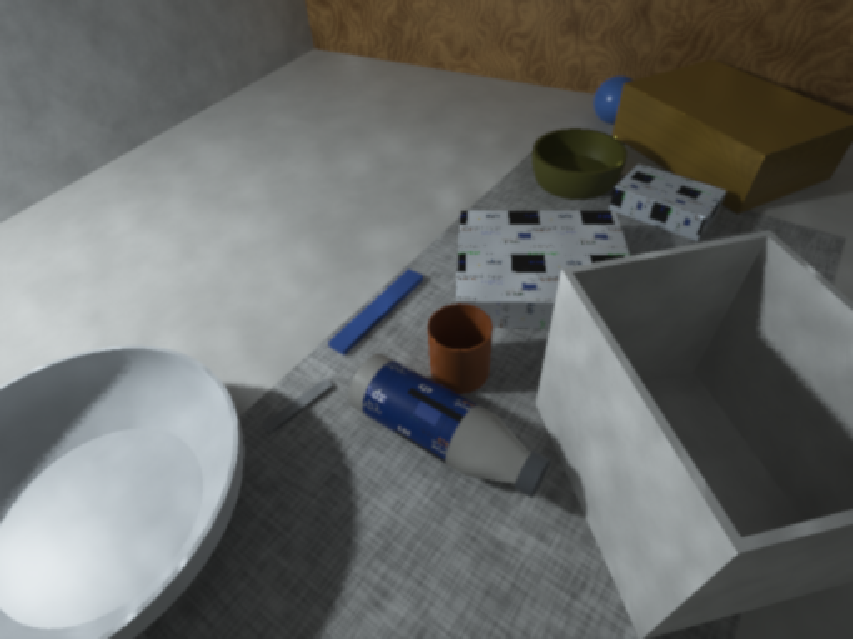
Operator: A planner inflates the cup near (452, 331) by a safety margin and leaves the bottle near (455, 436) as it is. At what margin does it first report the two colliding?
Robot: 1.6 cm
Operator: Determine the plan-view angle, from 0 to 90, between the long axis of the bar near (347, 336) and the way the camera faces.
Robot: 39°
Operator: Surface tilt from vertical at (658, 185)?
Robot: 90°
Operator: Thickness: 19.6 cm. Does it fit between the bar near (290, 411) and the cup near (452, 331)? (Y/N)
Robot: N
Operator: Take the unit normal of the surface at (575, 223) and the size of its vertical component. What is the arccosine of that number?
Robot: 0°
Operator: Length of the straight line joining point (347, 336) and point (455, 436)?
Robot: 17.2 cm
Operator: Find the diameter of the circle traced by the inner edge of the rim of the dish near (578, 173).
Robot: 10.7 cm
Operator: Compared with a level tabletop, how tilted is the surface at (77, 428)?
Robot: 32°
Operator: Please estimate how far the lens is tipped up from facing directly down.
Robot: 43°
